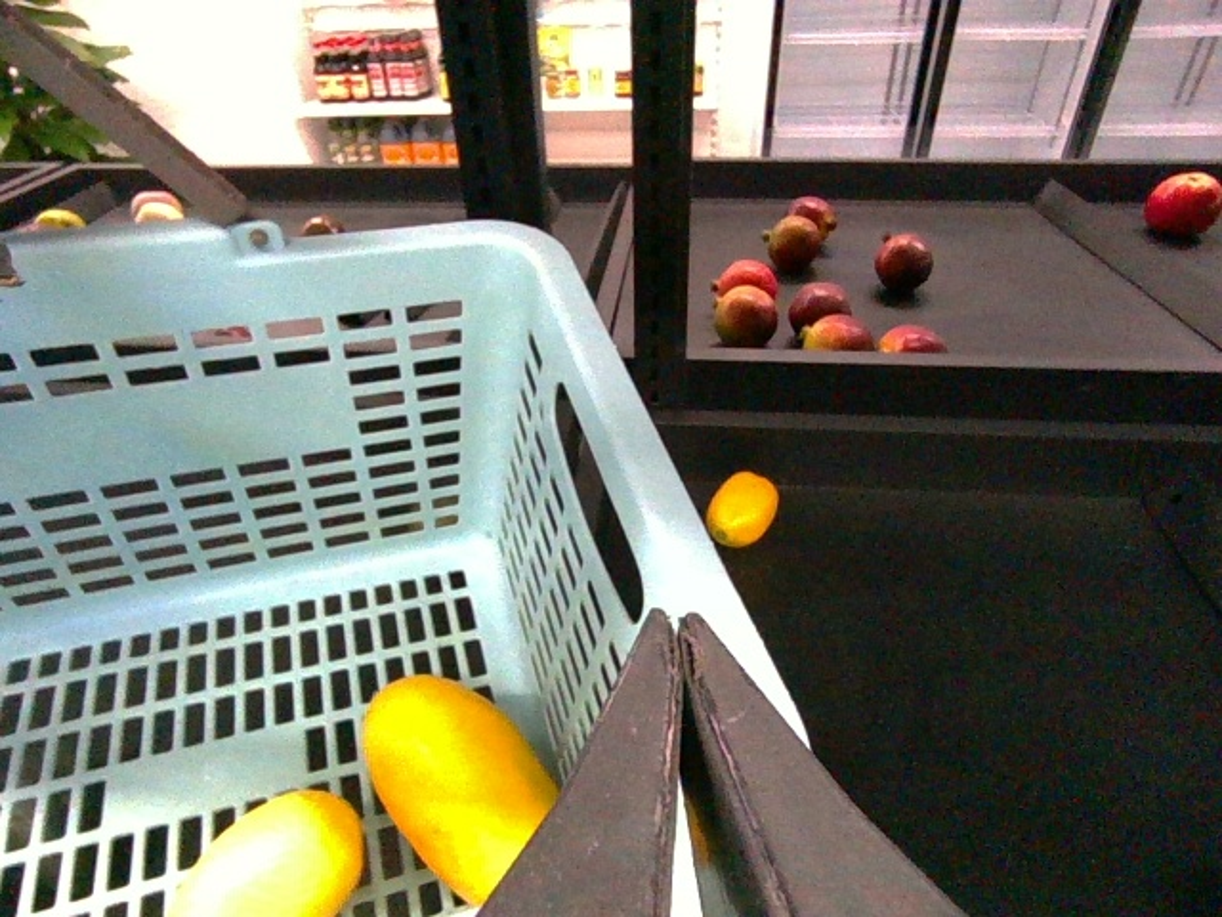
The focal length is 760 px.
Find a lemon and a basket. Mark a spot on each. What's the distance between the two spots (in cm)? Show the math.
Lemon: pixel (464, 788), depth ≈ 29.8 cm
Basket: pixel (291, 486), depth ≈ 37.5 cm
Gap in the image plane ≈ 15.4 cm
Depth gap = 37.5 - 29.8 = 7.7 cm
Distance = sqrt(gap in the image plane^2 + depth gap^2) = sqrt(15.4^2 + 7.7^2) = 17.2 cm
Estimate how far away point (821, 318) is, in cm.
92.3
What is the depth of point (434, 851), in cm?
29.3
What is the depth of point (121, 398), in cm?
31.4
